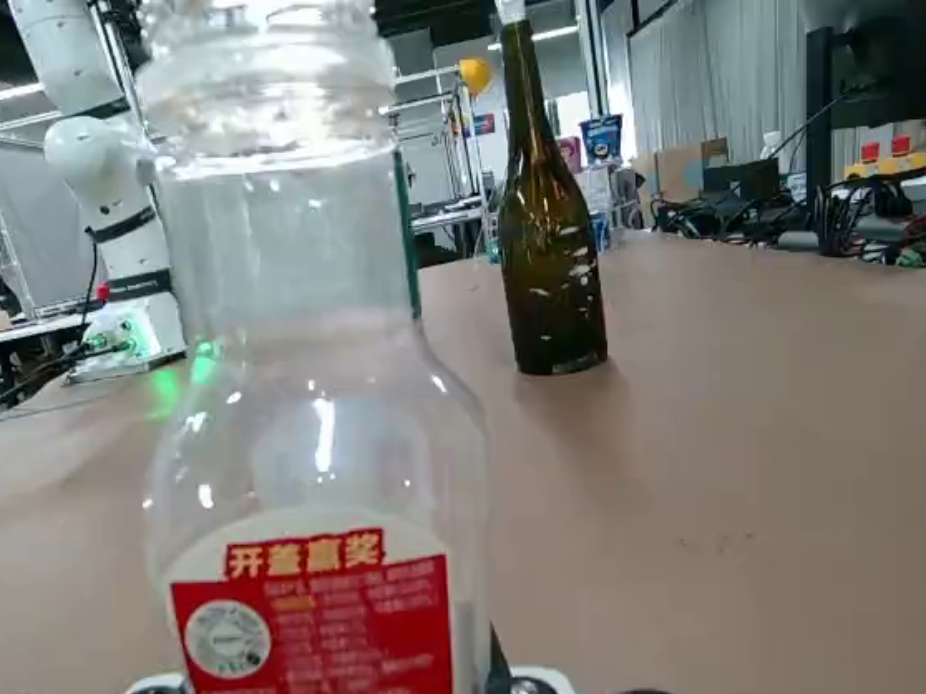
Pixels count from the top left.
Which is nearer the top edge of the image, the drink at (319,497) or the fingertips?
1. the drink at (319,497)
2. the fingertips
1
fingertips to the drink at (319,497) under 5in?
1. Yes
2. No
1
